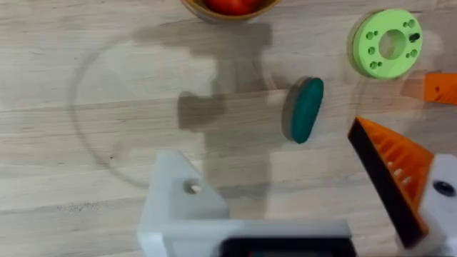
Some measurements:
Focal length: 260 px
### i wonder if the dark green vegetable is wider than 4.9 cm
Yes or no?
no

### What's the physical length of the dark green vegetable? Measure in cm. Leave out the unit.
8.9

